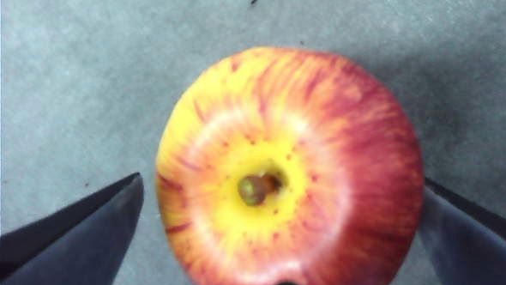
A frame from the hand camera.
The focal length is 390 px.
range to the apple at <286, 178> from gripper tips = 4 cm
